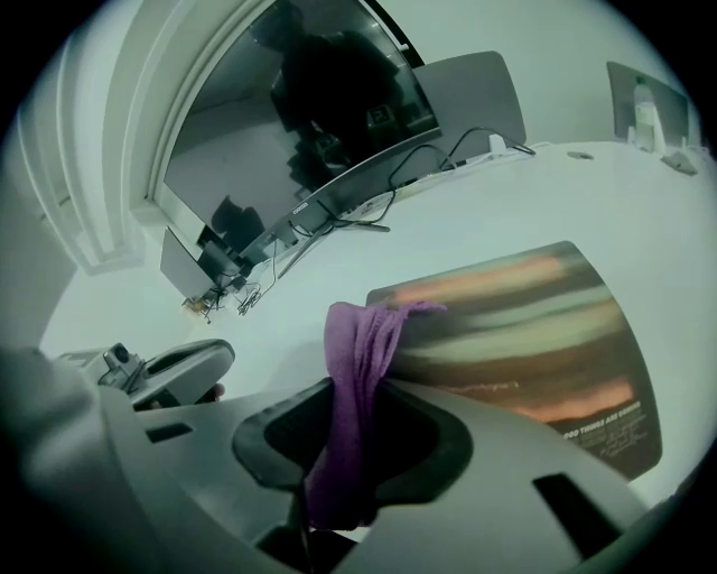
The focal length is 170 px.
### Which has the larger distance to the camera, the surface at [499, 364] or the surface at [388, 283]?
The surface at [388, 283].

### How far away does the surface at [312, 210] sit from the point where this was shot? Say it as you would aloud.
Four hundred sixty-two millimetres.

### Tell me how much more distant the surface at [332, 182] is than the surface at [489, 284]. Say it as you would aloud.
One hundred fifty-six millimetres.

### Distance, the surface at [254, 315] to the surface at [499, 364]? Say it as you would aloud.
Four hundred sixty-six millimetres.

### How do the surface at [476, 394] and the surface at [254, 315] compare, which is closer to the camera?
The surface at [476, 394].

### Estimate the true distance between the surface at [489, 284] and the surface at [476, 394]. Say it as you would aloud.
Ninety-five millimetres.

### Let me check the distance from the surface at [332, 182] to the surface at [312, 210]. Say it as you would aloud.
One hundred ninety-seven millimetres.

